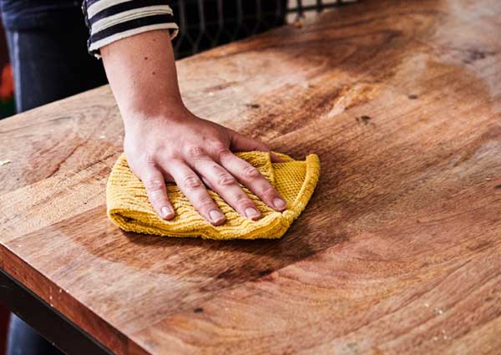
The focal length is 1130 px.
Estimate how far from the lens the yellow cloth seen at column 188, row 217 is. Report lengths in inches. Digits only.
=> 40.6
From where the camera is, is the spot at column 260, row 129 the more distant one compared to the spot at column 225, row 266? (Y/N)
=> Y
is the spot at column 351, row 247 further away than 20 inches from cam
(Y/N)
=> Y
What's the distance from my viewpoint to the spot at column 422, row 56 (inches)? Digits only.
=> 57.0
how far is it the yellow cloth seen at column 188, row 217 to the spot at column 351, row 247
Report lengths in inches. Digits only.
=> 6.0
